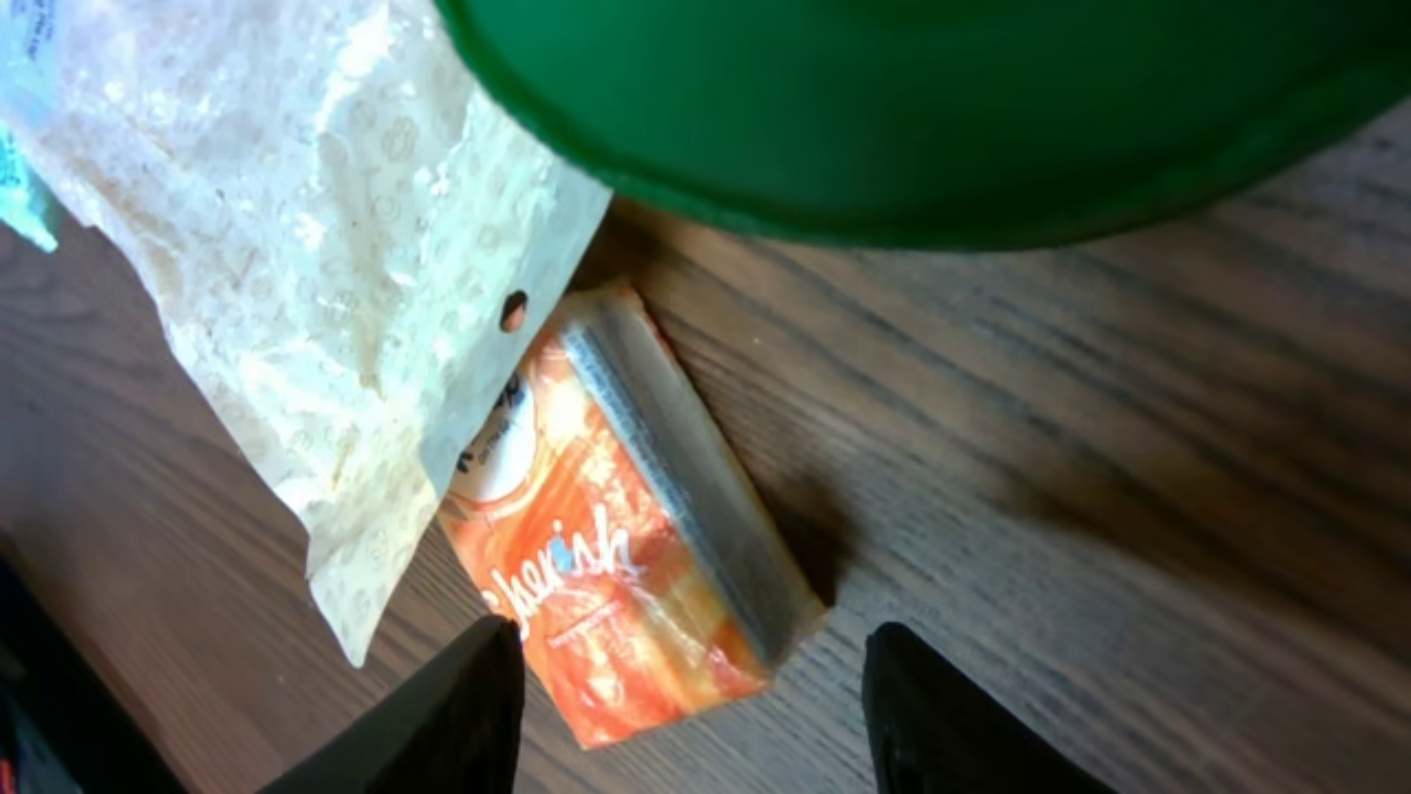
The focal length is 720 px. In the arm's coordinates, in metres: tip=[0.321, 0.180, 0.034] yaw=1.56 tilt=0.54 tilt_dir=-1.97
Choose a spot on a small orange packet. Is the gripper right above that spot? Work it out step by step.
Small orange packet: at (629, 550)
Spot straight below the gripper: (813, 536)
Offset right in the picture ≈ -0.021 m
Offset up in the picture ≈ 0.004 m
Picture right, in the arm's axes = (cos(yaw), sin(yaw)) = (cos(1.56), sin(1.56)) = (0.011, 1.000)
Picture up, in the arm's axes = (-sin(yaw), cos(yaw)) = (-1.000, 0.011)
Move = offset right × picture right + offset up × picture up = -0.021 × (0.011, 1.000) + 0.004 × (-1.000, 0.011) = (-0.004, -0.021) m
New position = tip + move = (0.321, 0.180) + (-0.004, -0.021) = (0.317, 0.159) m
Distance to move = √((-0.004)² + (-0.021)²) = 0.021 m
Lined up (within 0.02 m)? 0.021 ≥ 0.02, so no
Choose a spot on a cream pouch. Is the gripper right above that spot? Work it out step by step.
Cream pouch: at (289, 263)
Spot straight below the gripper: (813, 536)
Offset right in the picture ≈ -0.107 m
Offset up in the picture ≈ 0.048 m
Picture right, in the arm's axes = (cos(yaw), sin(yaw)) = (cos(1.56), sin(1.56)) = (0.011, 1.000)
Picture up, in the arm's axes = (-sin(yaw), cos(yaw)) = (-1.000, 0.011)
Move = offset right × picture right + offset up × picture up = -0.107 × (0.011, 1.000) + 0.048 × (-1.000, 0.011) = (-0.049, -0.106) m
New position = tip + move = (0.321, 0.180) + (-0.049, -0.106) = (0.272, 0.074) m
Distance to move = √((-0.049)² + (-0.106)²) = 0.117 m
Lined up (within 0.02 m)? 0.117 ≥ 0.02, so no
